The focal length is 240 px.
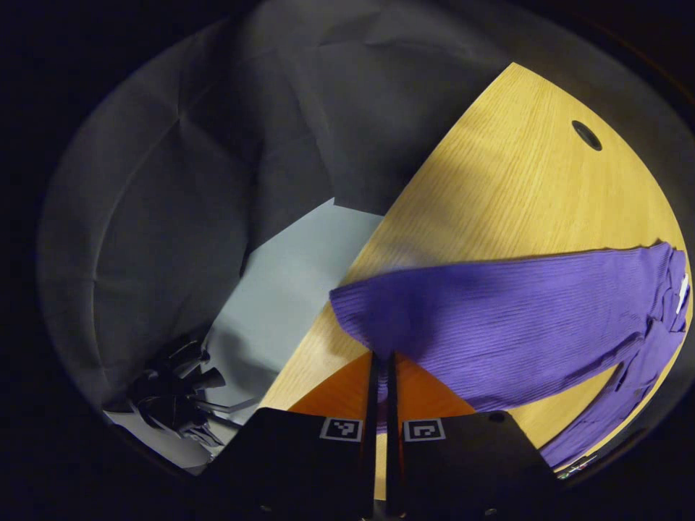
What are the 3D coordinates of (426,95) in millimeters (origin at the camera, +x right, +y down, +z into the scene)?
(137, -372, 322)

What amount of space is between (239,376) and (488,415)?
3.673 ft

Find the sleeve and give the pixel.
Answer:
[496, 319]

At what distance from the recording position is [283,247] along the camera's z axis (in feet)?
2.773

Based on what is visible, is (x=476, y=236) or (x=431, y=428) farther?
(x=476, y=236)

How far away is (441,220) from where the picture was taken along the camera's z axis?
13.6 centimetres

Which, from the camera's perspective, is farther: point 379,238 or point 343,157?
point 343,157

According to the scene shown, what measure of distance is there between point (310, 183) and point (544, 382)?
2.407 ft

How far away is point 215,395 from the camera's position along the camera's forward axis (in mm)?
866

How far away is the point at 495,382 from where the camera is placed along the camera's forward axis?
12.0 centimetres

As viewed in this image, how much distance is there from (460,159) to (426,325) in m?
0.133

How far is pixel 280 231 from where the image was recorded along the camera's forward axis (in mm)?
828

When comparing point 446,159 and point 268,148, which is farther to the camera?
point 268,148

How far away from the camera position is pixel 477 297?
0.414 feet

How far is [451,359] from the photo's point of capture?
12.6 cm

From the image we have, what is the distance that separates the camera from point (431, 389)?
8.9 centimetres

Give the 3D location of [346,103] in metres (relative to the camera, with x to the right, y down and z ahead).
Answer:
(-0.017, -0.367, 0.376)

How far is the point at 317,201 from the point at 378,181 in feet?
0.877
